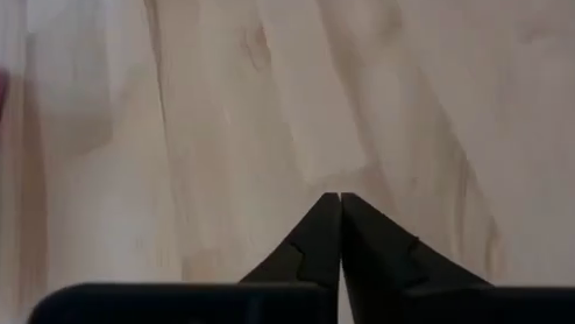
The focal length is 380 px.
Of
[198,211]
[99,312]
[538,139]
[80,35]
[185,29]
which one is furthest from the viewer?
[80,35]

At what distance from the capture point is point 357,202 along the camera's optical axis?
0.319ft

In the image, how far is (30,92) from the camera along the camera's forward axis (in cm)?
35.2

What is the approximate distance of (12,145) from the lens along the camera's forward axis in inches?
13.39

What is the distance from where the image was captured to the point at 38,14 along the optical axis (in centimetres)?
38.2

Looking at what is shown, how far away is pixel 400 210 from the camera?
8.36 inches

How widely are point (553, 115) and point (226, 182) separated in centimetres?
20.0

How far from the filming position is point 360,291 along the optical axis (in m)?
0.08

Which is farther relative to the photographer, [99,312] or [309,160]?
[309,160]

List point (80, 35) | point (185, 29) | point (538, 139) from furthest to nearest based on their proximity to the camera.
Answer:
point (80, 35)
point (185, 29)
point (538, 139)

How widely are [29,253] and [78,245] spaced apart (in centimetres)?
4.6

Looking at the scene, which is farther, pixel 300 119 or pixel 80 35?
pixel 80 35

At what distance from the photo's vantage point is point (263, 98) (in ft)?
0.87

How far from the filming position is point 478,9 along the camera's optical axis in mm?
227

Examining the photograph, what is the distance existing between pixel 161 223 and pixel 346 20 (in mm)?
190

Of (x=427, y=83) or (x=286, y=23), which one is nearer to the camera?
(x=427, y=83)

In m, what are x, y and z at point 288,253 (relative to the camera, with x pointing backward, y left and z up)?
(-0.070, 0.000, -0.017)

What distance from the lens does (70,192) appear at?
30.1 cm

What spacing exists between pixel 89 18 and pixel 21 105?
99mm

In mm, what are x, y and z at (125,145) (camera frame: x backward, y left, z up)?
(-296, 124, 13)

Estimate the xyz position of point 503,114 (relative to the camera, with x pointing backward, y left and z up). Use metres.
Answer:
(-0.206, -0.124, 0.027)

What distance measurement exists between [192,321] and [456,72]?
228 mm

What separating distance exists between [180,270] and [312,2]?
207 millimetres
